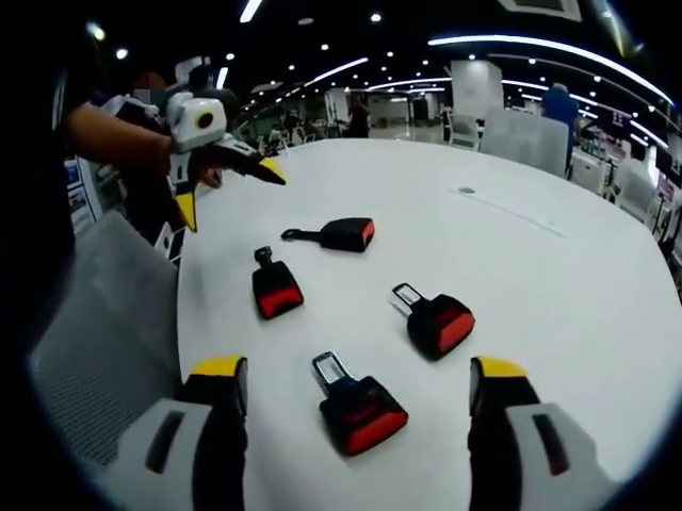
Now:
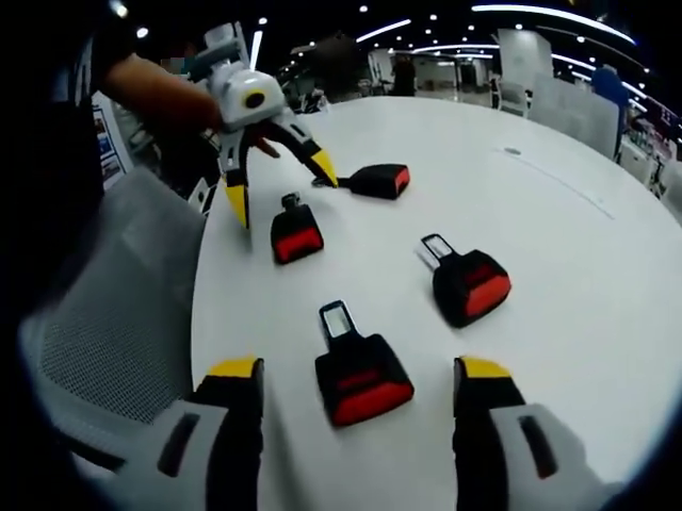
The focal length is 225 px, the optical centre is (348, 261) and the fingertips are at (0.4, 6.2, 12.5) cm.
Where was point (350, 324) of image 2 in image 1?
[342, 371]
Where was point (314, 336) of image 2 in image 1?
[312, 385]
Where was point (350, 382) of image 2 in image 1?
[354, 416]
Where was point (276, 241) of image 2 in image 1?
[259, 298]
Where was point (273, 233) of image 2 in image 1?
[255, 291]
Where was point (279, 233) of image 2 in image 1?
[262, 291]
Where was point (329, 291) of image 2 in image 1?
[316, 343]
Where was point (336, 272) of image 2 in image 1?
[319, 324]
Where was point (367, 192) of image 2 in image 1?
[336, 246]
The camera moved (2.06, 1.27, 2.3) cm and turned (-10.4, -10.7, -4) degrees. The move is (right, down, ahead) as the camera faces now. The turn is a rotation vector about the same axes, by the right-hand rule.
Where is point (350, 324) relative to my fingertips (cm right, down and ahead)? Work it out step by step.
Match in image 1: (342, 371)
Lens distortion: small
With the camera's turn undone = (342, 371) rotated by (10.4, 10.7, 4) degrees = (377, 326)
Parallax in x = 377 − 350 = 27 px
Pixels from centre = 377 − 348 = 29 px
Depth = (focal length × move right − pixels from centre × move ahead) / parallax = (225 × 2.06 − 29 × 2.3) / 27 = (463.5 − 66.7) / 27 = 396.8 / 27 = 14.7 cm
Right of the camera = (x − centre x) × depth / focal length = (350 − 348) × 14.7 / 225 = 0.1 cm
Down from the camera = (y − centre y) × depth / focal length = (324 − 261) × 14.7 / 225 = 4.1 cm
Offset = (right, down, depth) − fingertips = (0.1, 4.1, 14.7) − (0.4, 6.2, 12.5) = (-0.3, -2.1, 2.2) cm
Between the fingers? no
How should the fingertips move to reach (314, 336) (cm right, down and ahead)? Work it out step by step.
Match in image 1: (312, 385)
Lens distortion: too large to triangulate
Depth ≈ 16.3 cm
Right of the camera ≈ -2.6 cm
Down from the camera ≈ 5.7 cm
Offset = (right, down, depth) − fingertips = (-2.6, 5.7, 16.3) − (0.4, 6.2, 12.5) = (-3.0, -0.5, 3.8) cm
Between the fingers? no
